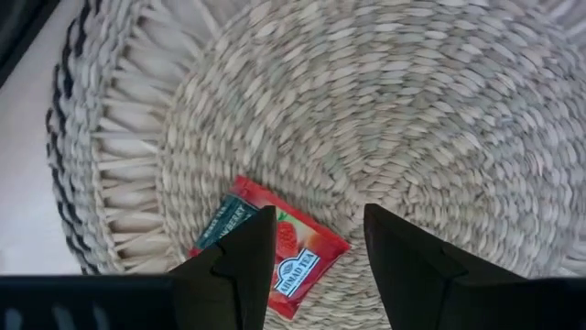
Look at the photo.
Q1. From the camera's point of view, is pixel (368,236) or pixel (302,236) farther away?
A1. pixel (302,236)

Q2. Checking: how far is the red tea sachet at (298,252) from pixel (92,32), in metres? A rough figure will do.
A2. 0.16 m

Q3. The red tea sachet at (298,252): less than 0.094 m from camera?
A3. no

